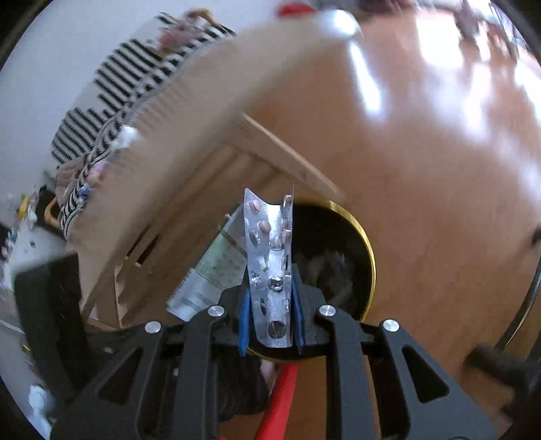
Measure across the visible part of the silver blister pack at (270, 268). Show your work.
Actual size ~ 2.2 cm
Edge pixels: (247, 268), (291, 268)
Apparent size = 291 - 247 = 44 px
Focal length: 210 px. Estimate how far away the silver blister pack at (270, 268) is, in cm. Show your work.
Distance = focal length * actual size / apparent size = 210 * 2.2 / 44 = 10.5 cm
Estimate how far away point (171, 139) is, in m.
0.22
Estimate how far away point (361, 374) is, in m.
0.04
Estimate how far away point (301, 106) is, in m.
0.86
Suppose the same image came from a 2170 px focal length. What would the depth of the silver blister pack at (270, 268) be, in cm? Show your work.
Distance = focal length * actual size / apparent size = 2170 * 2.2 / 44 = 108.5 cm
